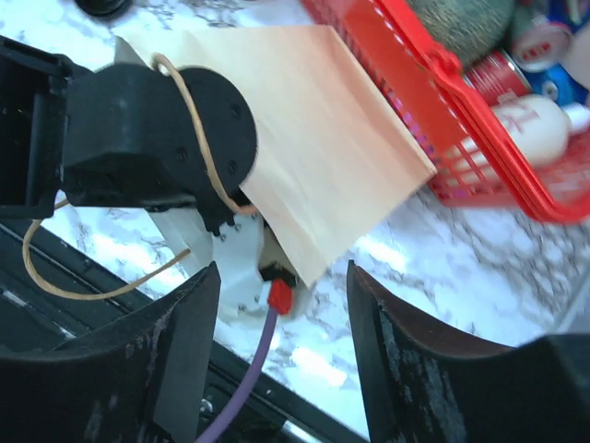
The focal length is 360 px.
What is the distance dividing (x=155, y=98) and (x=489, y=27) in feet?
1.210

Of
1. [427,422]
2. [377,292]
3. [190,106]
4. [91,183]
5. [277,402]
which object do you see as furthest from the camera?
[277,402]

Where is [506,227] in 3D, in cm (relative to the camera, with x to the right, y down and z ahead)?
(28.4, 0.6, 48.8)

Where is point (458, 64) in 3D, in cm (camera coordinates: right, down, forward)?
(11.6, -11.5, 25.9)

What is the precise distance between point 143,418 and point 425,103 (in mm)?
343

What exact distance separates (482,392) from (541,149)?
41.0 cm

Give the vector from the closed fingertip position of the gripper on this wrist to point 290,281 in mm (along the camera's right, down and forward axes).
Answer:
(1, 22, 114)

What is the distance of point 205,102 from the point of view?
6.26 inches

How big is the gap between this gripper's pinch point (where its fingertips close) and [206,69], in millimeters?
95

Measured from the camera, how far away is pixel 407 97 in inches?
14.53

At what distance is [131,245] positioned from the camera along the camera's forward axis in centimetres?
50.1

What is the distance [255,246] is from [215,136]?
3.96 inches

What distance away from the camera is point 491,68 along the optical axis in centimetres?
40.2

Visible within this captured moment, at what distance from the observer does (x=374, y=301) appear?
100 mm

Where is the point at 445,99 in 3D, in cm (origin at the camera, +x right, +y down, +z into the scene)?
(11.4, -9.5, 27.7)

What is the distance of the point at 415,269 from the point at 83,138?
430mm

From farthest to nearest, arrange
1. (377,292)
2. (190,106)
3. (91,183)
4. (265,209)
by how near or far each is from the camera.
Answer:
(265,209) → (91,183) → (190,106) → (377,292)

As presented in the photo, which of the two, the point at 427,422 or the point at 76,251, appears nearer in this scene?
the point at 427,422

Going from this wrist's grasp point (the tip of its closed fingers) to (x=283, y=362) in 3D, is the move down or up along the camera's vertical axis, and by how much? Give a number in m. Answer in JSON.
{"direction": "down", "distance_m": 0.166}

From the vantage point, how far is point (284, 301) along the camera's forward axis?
0.248m

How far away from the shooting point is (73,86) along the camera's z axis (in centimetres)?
16.3

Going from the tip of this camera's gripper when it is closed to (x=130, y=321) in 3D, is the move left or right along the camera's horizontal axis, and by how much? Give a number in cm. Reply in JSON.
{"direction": "left", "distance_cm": 3.5}

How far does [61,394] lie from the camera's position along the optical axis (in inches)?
2.05

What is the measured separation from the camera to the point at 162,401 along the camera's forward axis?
3.33 inches

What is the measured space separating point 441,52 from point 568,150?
23.6cm

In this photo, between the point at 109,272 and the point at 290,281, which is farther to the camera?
the point at 109,272

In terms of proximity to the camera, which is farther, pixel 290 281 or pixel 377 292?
pixel 290 281
